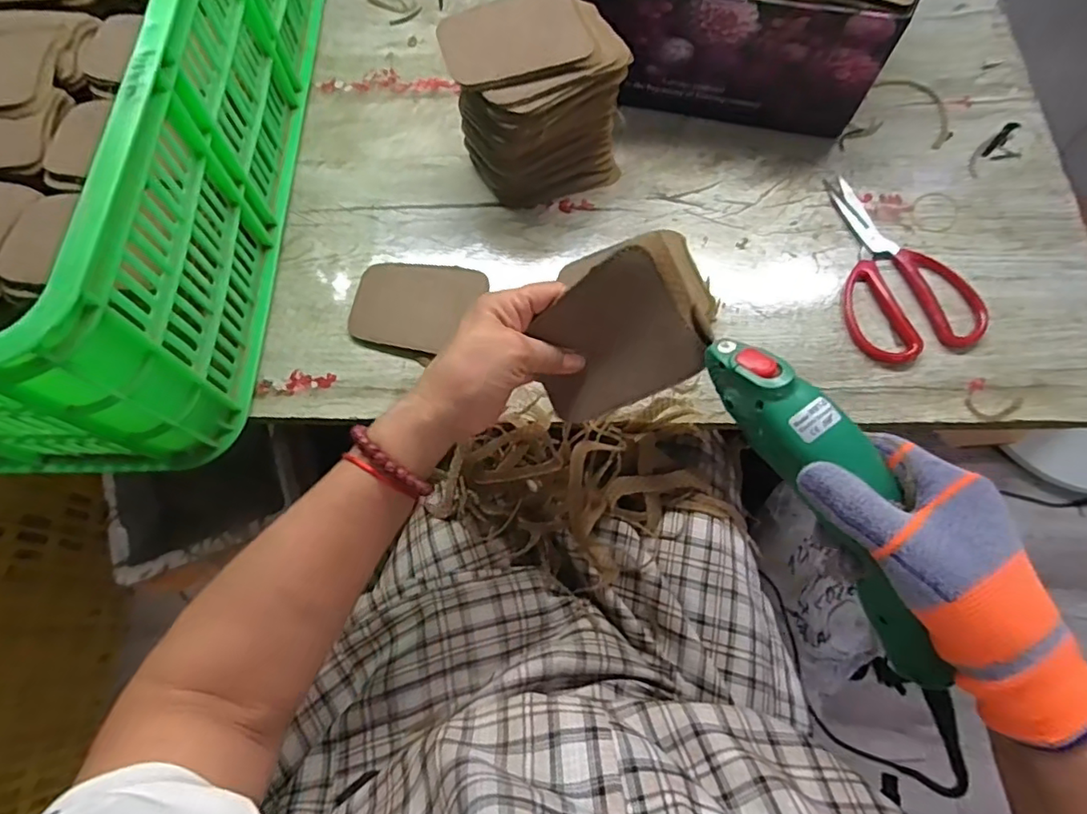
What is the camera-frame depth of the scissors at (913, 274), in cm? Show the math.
Edge pixels: (825, 186), (988, 323)
Real span parallel to the image plane: about 18.6 cm
Span in pixels = sqrt((988 - 825)^2 + (323 - 186)^2) = 213 px
Focal length: about 580 px
Depth = focal length * real span / span in pixels = 580 * 18.6 / 213 = 50.6 cm
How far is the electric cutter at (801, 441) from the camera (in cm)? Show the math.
Edge pixels: (728, 339), (951, 686)
Real span parallel to the image plane: about 21.9 cm
Span in pixels = sqrt((951 - 728)^2 + (686 - 339)^2) = 412 px
Depth = focal length * real span / span in pixels = 580 * 21.9 / 412 = 30.8 cm
